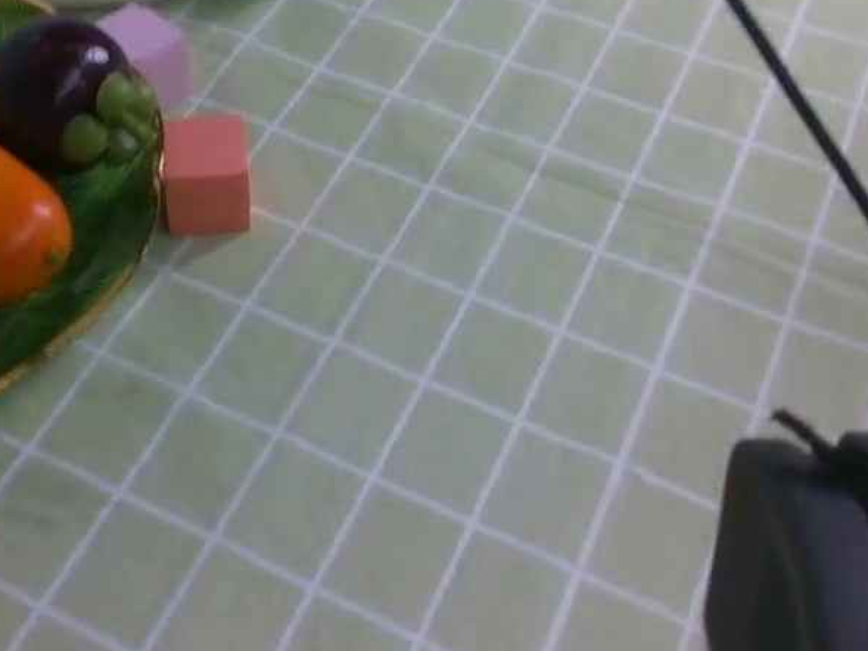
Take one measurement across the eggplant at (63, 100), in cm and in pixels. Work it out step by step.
True size ≈ 6.9 cm
Endpoints: (2, 39), (124, 161)
Size in the image = √((124 - 2)² + (161 - 39)²) = 173 px
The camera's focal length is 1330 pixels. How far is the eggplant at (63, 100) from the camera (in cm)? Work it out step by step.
Depth = focal length · true size / size in the image = 1330 · 6.9 / 173 = 53.0 cm
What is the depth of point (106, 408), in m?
0.49
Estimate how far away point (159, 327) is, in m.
0.52
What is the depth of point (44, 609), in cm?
43.9
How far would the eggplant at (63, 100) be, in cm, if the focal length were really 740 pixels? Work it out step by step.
Depth = focal length · true size / size in the image = 740 · 6.9 / 173 = 29.5 cm
